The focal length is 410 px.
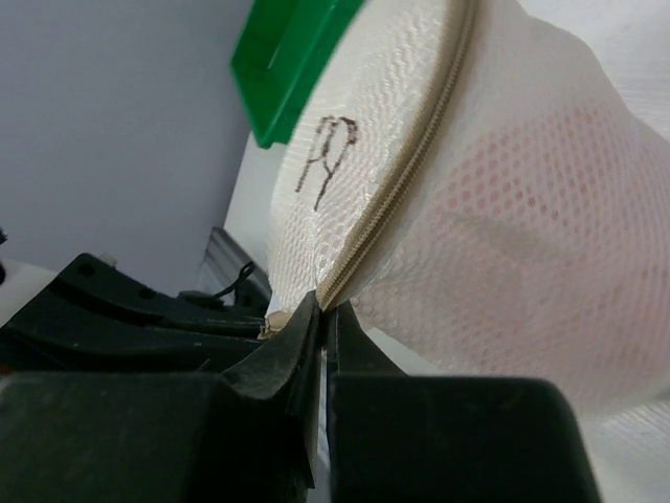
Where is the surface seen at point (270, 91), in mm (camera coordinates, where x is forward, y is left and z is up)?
(623, 111, 239)

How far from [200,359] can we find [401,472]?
0.585 ft

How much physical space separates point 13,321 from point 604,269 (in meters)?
0.245

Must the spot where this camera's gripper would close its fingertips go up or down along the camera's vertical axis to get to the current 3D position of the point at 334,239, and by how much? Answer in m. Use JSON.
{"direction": "up", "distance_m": 0.022}

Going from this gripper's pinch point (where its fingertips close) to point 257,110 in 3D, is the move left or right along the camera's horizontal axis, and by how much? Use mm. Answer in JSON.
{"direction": "left", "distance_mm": 113}

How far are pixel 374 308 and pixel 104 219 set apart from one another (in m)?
0.676

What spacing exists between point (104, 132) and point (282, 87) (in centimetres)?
28.6

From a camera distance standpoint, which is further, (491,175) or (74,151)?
(74,151)

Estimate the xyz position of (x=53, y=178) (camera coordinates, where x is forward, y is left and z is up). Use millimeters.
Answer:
(620, 441, 107)

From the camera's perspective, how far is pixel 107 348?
187 millimetres

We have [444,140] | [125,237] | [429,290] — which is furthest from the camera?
[125,237]

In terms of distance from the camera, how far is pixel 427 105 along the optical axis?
0.115m

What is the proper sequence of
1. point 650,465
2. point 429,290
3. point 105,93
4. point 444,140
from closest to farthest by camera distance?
point 444,140, point 429,290, point 650,465, point 105,93

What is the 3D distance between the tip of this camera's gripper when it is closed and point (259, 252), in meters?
0.484

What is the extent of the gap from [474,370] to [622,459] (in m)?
0.143

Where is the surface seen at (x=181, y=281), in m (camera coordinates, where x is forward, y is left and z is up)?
(0.787, 0.310, -0.061)

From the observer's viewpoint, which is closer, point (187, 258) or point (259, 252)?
point (259, 252)

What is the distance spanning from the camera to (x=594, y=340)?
157 millimetres

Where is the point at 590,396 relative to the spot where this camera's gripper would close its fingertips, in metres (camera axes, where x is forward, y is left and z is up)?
(0.019, -0.107, -0.042)

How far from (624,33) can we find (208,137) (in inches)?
24.50

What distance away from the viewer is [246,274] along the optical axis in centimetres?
57.0

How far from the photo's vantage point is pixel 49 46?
56.4 centimetres

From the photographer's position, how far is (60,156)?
0.614 m

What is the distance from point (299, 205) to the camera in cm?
17.5

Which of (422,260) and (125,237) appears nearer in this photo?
(422,260)

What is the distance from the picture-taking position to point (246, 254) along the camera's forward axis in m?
0.652

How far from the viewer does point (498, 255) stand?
5.47 inches
